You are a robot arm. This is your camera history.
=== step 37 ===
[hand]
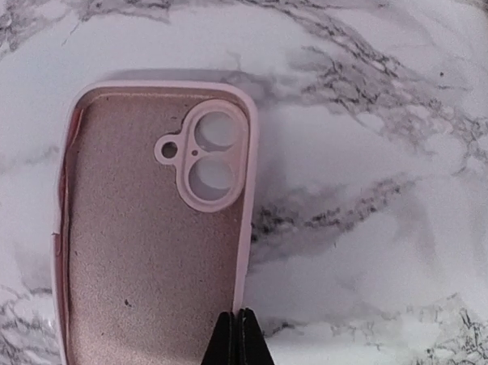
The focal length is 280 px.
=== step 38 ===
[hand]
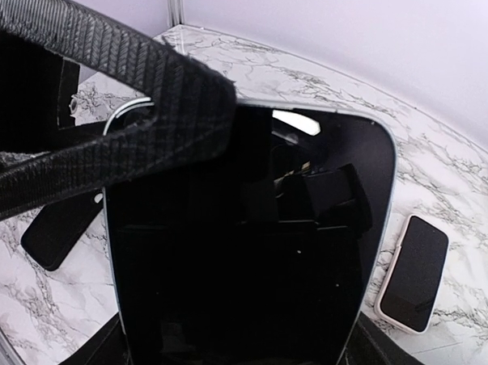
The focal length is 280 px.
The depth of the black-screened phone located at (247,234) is 6.6 centimeters.
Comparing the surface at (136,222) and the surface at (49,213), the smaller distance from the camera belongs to the surface at (136,222).
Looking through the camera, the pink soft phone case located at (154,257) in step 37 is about 9.9 centimeters away.
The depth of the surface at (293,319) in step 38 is 7.2 centimeters.
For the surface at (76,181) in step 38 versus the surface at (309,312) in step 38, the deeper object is the surface at (309,312) in step 38.
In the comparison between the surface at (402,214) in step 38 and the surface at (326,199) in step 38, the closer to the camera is the surface at (326,199) in step 38.
